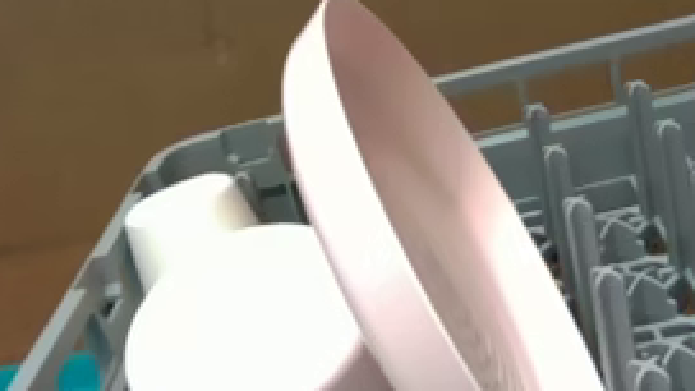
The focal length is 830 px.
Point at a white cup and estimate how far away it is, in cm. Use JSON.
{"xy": [192, 210], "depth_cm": 38.9}
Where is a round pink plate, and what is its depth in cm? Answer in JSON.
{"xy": [499, 359], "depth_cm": 28.8}
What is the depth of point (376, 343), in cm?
18.5
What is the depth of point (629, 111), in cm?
44.0
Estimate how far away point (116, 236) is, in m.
0.400
